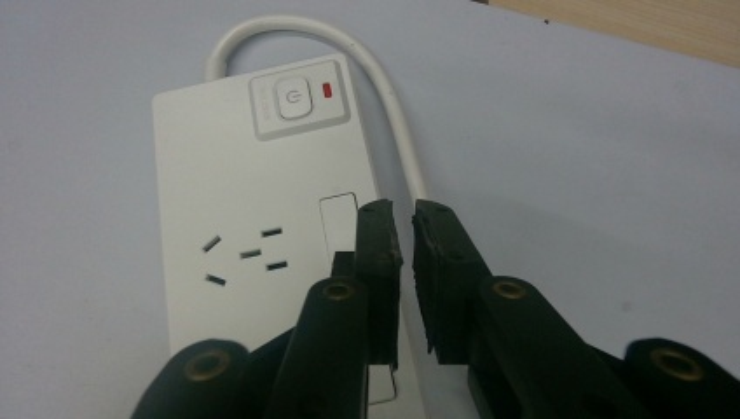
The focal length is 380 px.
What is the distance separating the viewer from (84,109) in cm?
18.7

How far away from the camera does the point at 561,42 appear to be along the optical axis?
0.579ft

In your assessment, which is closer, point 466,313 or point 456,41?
point 466,313

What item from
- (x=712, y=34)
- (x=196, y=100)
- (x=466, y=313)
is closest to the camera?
(x=466, y=313)

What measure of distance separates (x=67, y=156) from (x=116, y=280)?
6.8cm

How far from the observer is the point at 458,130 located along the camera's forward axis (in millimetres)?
171

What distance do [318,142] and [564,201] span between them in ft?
0.348

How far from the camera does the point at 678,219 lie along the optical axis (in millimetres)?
156

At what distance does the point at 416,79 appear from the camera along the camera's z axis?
6.98 inches

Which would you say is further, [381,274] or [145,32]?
[145,32]

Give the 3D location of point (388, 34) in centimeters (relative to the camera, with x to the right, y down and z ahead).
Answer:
(1.0, -8.6, 18.4)

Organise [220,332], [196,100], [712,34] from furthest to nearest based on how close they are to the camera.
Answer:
[712,34], [196,100], [220,332]

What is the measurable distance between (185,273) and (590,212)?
0.540 ft

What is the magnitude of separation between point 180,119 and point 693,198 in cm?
21.6

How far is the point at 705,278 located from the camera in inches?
5.93

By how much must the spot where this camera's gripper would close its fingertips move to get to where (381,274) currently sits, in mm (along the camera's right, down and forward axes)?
(-6, 5, -36)

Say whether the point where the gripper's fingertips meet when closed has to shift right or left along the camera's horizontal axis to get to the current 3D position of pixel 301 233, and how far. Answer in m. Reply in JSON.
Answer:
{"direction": "left", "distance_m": 0.034}

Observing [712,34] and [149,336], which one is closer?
[149,336]

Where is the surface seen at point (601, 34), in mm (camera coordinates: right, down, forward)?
(109, -83, 176)

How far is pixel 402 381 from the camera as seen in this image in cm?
12.7

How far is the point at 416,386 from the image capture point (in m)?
0.127

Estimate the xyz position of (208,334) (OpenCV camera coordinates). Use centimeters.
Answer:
(-5.7, 4.5, 13.6)

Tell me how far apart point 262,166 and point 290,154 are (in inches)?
0.47

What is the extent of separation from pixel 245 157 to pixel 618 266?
157mm

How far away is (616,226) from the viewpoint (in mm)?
157

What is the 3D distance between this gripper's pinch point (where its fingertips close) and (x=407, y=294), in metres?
0.045

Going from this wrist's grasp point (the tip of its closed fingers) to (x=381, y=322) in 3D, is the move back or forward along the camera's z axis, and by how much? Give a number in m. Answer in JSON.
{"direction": "back", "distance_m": 0.037}
